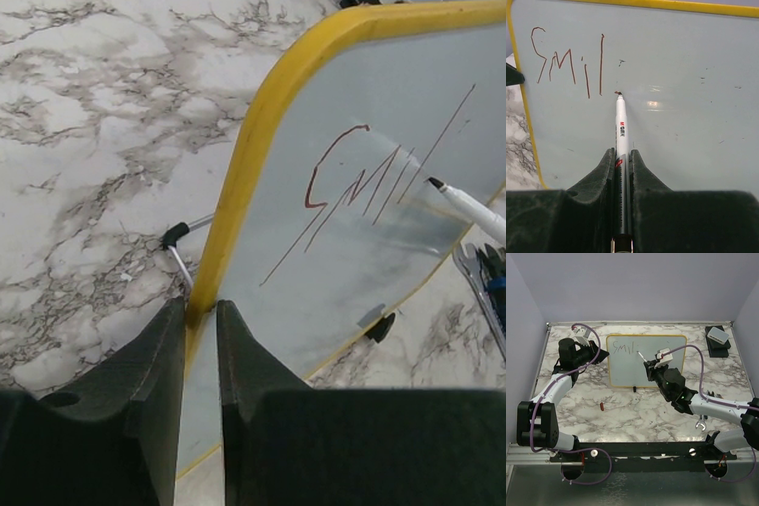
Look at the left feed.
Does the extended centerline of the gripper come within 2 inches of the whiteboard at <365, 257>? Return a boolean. false
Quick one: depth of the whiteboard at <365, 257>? The depth is 9.1 inches.
